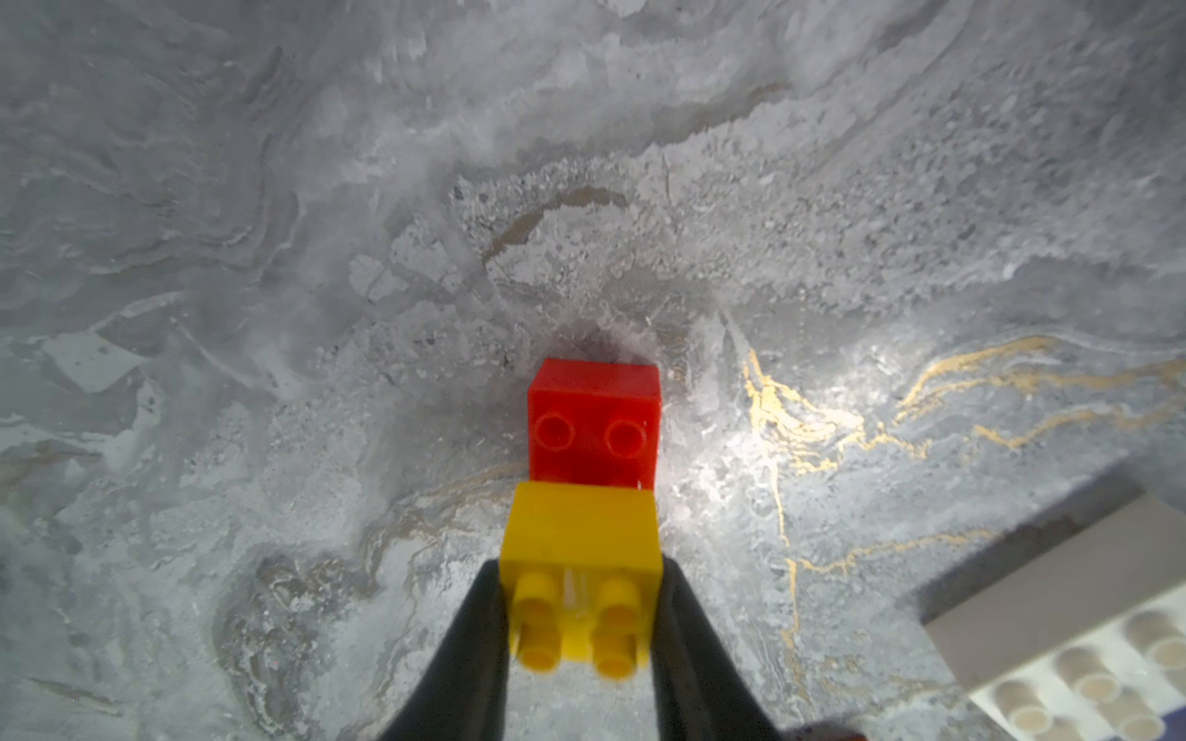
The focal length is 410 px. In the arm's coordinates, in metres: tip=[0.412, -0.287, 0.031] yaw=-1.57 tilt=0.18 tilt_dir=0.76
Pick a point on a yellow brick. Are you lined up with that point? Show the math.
Yellow brick: at (582, 559)
Spot straight below the gripper: (584, 585)
Error right in the image: about 0.000 m
Error up in the image: about 0.014 m
Image right, in the arm's axes = (cos(yaw), sin(yaw)) = (cos(-1.57), sin(-1.57)) = (0.001, -1.000)
Image up, in the arm's axes = (-sin(yaw), cos(yaw)) = (1.000, 0.001)
Move = error right * image right + error up * image up = 0.000 * (0.001, -1.000) + 0.014 * (1.000, 0.001) = (0.014, 0.000) m
Target = tip + move = (0.412, -0.287) + (0.014, 0.000) = (0.426, -0.287) m
Length of the move = sqrt(0.014^2 + 0.000^2) = 0.014 m
Lined up (within 0.02 m)? 0.014 < 0.02, so yes
